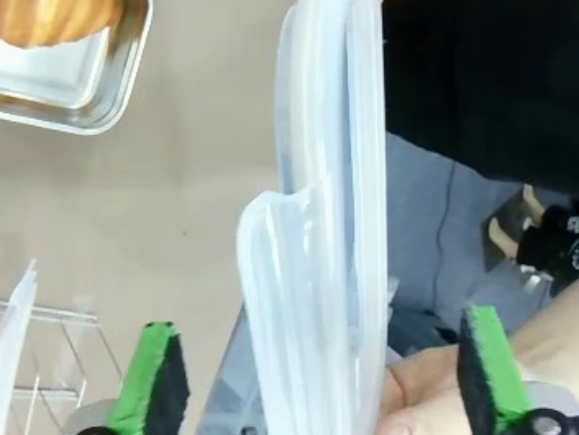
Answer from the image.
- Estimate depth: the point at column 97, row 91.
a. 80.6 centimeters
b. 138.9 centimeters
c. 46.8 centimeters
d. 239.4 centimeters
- c. 46.8 centimeters
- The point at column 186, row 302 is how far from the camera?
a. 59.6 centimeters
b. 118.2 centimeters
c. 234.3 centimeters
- a. 59.6 centimeters
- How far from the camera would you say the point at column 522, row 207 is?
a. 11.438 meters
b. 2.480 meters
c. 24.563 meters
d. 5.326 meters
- b. 2.480 meters
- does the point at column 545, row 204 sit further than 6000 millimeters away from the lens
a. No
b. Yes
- a. No
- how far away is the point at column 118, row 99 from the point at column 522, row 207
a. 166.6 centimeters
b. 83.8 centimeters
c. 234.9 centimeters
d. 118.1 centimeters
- c. 234.9 centimeters
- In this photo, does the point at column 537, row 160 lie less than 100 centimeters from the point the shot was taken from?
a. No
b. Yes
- b. Yes
